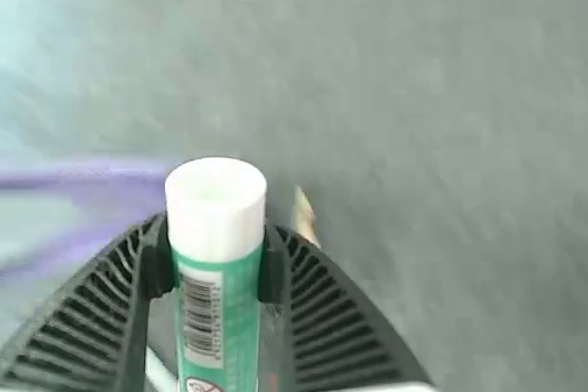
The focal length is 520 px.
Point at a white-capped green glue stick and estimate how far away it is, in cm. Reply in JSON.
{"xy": [213, 272], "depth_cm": 11.3}
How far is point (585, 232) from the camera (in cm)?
34.4
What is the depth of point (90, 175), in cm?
40.6
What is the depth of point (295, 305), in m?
0.099
